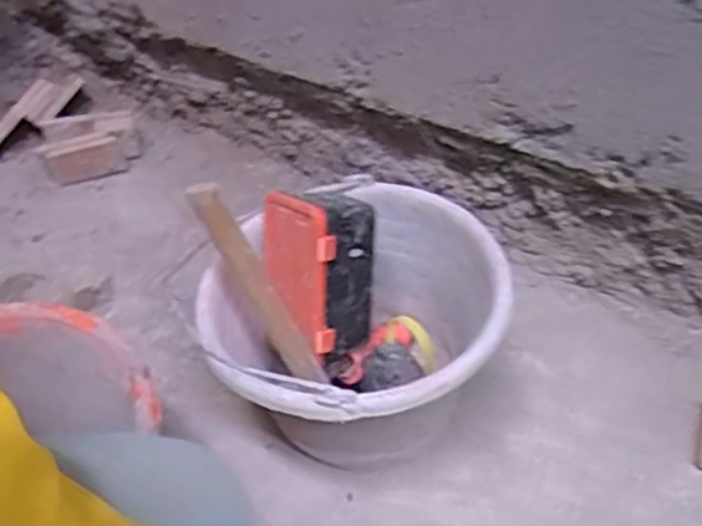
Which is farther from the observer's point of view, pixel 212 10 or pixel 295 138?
pixel 295 138

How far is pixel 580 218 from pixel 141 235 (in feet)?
1.60

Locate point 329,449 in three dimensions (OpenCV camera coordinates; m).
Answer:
(-0.018, 0.156, 0.632)

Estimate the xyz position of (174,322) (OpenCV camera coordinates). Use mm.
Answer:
(-179, 61, 768)

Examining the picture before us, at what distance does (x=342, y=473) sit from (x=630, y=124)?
1.259 feet

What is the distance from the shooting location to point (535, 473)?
2.130 feet

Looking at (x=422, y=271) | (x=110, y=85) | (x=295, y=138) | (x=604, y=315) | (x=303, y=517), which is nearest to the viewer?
(x=303, y=517)

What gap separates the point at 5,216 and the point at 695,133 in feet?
2.50

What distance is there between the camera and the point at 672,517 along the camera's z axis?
2.023ft

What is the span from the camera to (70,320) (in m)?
0.58

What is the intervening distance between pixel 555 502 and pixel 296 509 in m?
0.21

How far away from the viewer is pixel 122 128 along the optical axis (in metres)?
0.95

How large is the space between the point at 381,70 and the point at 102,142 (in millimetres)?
387

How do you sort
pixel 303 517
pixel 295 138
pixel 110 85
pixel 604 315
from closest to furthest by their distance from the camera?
pixel 303 517, pixel 604 315, pixel 295 138, pixel 110 85

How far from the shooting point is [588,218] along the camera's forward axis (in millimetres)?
734

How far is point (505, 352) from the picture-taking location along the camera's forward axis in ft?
2.42

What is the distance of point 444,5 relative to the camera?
26.60 inches

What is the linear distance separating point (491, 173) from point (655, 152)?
16.8 cm

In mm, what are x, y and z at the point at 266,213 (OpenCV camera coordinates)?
(-70, -42, 634)

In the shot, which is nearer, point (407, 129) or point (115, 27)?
point (407, 129)

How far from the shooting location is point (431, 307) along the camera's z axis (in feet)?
2.31

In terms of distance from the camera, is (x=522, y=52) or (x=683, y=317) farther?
(x=683, y=317)

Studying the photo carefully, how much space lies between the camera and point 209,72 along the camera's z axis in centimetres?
89.8
